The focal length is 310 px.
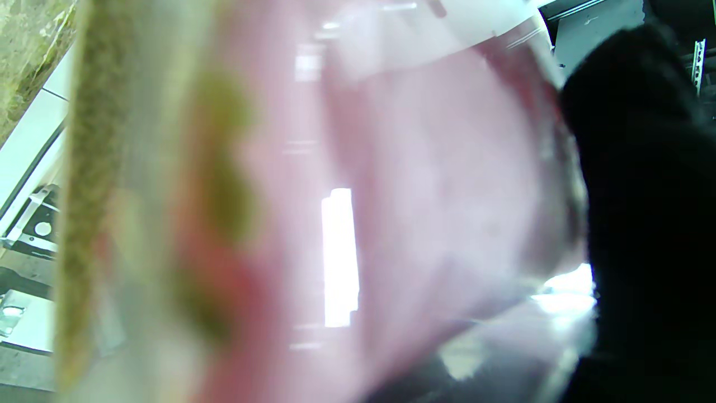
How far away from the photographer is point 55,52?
1.255 feet

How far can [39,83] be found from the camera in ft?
1.273

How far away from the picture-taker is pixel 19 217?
460 mm

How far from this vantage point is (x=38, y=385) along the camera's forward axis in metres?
0.471

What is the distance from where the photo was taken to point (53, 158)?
48.5 centimetres

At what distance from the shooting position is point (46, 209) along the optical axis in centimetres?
47.7

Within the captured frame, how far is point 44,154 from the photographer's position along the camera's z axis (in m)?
0.478

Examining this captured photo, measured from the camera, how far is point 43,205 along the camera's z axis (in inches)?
18.71

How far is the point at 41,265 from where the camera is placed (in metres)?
0.471
